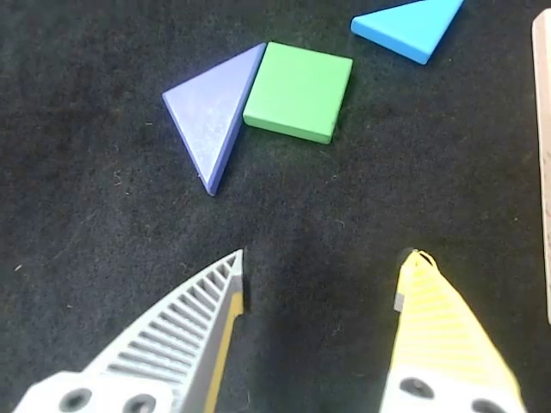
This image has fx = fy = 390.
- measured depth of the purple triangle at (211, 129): 16.1 cm
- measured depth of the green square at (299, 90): 15.9 cm
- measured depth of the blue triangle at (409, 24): 16.3 cm
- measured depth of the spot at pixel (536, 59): 15.8 cm
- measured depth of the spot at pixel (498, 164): 15.6 cm
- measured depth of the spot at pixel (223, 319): 10.7 cm
